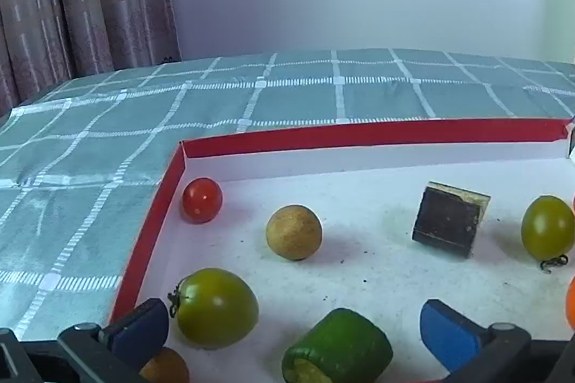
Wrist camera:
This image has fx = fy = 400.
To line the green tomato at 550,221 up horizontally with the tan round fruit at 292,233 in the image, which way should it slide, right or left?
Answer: left
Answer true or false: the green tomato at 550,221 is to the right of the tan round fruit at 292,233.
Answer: true
